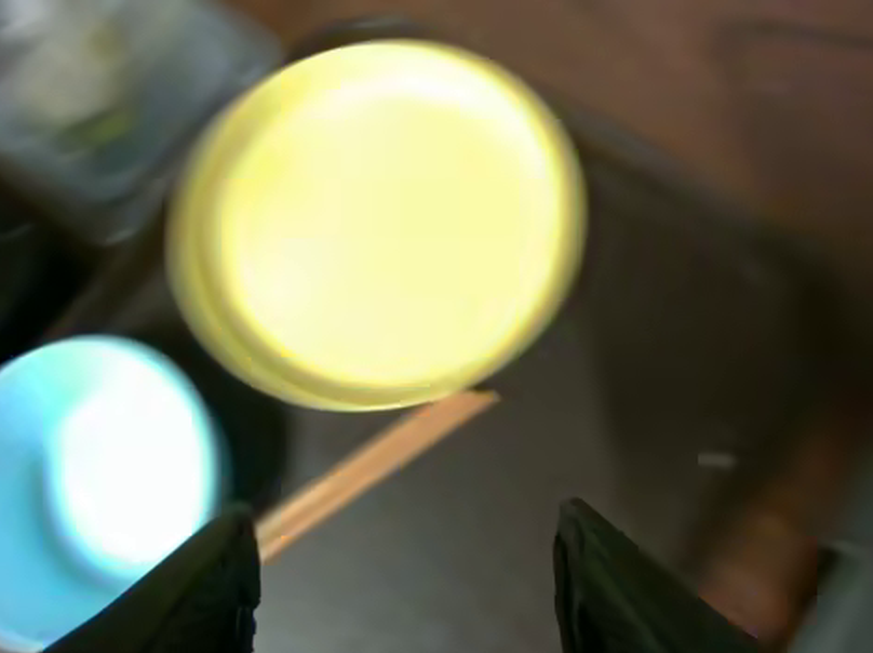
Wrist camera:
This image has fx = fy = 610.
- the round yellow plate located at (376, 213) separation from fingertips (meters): 0.228
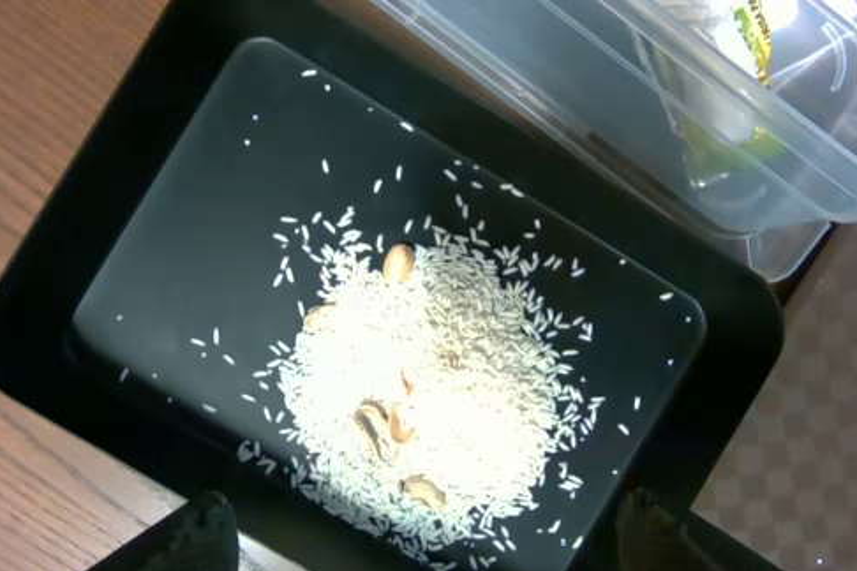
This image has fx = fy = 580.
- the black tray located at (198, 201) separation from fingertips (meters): 0.203
